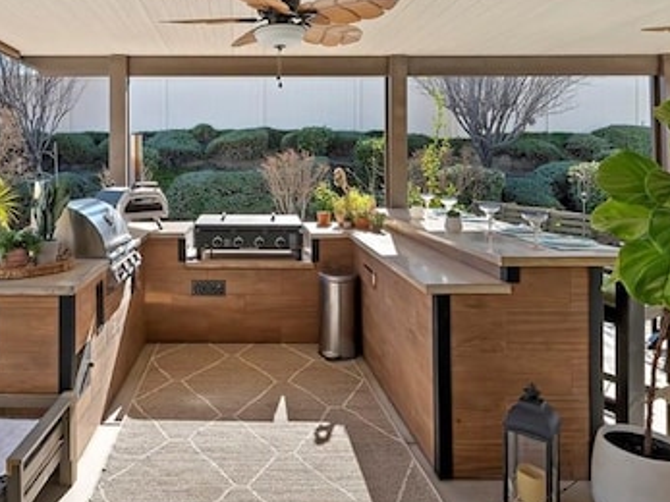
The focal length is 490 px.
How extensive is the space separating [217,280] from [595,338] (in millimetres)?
2689

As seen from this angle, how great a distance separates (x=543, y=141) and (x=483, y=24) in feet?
19.7

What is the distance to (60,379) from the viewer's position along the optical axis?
2117mm

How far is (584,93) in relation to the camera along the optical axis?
1014 centimetres

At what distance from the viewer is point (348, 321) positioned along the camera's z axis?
405cm

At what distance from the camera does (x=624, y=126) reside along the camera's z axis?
34.0 ft

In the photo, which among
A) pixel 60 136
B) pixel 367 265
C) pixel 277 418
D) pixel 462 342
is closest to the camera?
pixel 462 342

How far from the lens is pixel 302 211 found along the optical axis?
23.2 feet

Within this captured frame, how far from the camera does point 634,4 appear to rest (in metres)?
4.15

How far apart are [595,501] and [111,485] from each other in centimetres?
210

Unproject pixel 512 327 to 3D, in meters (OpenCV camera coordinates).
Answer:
(0.79, 0.34, 2.57)

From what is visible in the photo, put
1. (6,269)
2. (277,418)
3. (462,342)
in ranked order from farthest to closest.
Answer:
1. (277,418)
2. (462,342)
3. (6,269)

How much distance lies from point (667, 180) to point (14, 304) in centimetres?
269

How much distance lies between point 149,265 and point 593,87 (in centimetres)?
949

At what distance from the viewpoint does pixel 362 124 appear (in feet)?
30.2

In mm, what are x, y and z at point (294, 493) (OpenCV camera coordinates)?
(-220, 1092, 2366)

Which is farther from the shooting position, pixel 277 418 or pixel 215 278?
pixel 215 278

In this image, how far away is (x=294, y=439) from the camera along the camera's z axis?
2.85 m

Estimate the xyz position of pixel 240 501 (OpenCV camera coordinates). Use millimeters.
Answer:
(-451, 1103, 2265)

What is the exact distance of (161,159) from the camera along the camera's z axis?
27.6ft

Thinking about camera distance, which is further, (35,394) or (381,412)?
(381,412)

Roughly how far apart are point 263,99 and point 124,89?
4.29 meters

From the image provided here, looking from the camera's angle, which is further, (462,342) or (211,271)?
(211,271)
